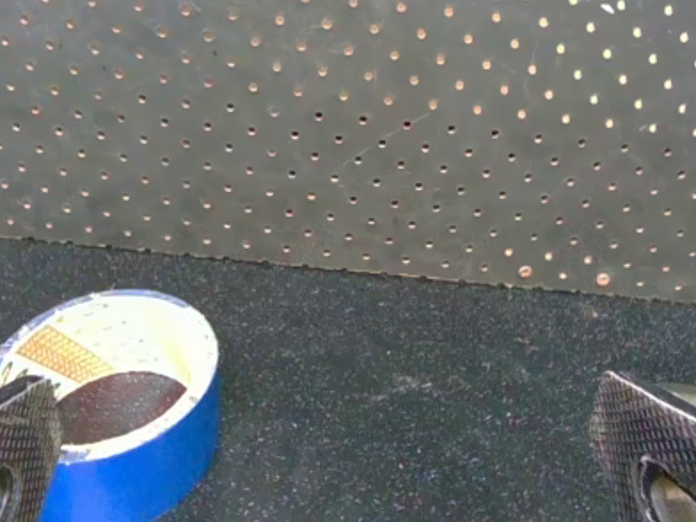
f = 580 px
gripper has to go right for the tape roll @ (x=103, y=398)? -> Nope.
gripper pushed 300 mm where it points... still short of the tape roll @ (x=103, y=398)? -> Nope.
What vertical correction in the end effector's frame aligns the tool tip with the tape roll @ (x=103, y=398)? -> Down: 138 mm.
